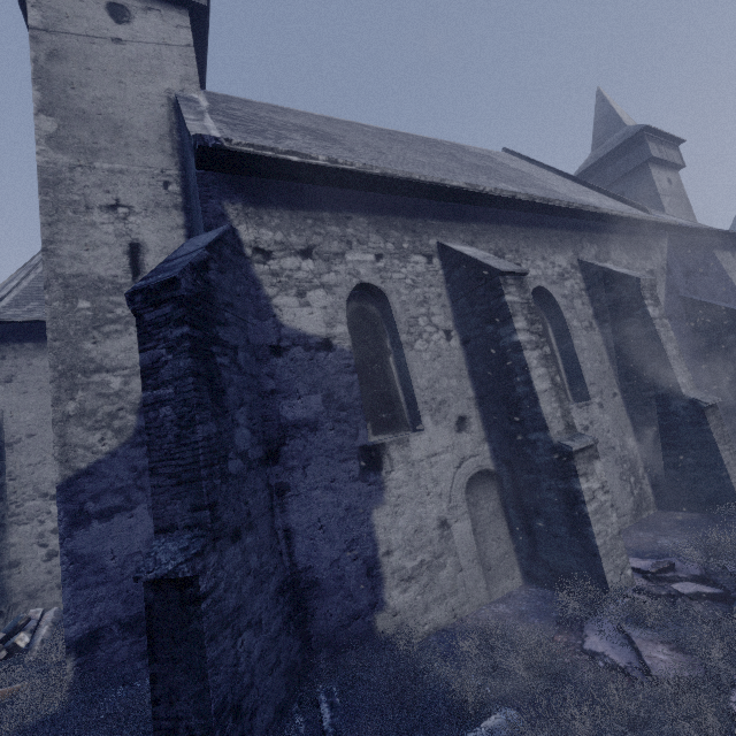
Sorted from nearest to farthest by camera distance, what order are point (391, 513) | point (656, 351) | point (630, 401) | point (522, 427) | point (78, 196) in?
1. point (391, 513)
2. point (522, 427)
3. point (78, 196)
4. point (656, 351)
5. point (630, 401)

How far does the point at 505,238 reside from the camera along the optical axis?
8078 millimetres

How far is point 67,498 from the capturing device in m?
5.73

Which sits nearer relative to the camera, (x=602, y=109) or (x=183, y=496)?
(x=183, y=496)

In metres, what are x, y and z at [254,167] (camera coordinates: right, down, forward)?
(-1.69, -2.99, 5.48)

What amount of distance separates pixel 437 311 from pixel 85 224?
6.70 metres

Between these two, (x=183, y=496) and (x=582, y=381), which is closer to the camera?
(x=183, y=496)

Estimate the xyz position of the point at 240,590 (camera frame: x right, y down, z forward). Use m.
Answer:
(-1.28, 2.25, 3.72)

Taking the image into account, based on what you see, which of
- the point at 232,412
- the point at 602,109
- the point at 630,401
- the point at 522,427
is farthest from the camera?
the point at 602,109

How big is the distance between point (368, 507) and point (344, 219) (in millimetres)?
4717

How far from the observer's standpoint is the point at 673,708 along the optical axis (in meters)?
3.04

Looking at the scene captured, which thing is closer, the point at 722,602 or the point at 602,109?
the point at 722,602

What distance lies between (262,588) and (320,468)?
5.14 feet

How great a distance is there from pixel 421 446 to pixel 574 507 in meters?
2.31

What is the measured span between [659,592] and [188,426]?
613 cm

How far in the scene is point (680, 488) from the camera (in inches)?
305

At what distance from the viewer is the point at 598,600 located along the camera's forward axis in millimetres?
4945

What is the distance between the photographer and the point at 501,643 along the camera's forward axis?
4449 mm

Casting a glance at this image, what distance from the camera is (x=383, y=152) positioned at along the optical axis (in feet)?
30.5

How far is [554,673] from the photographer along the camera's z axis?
3793 millimetres

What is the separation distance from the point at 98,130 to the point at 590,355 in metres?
11.4

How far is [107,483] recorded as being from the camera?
598cm

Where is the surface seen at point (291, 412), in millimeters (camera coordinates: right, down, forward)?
(-1072, 621, 5160)
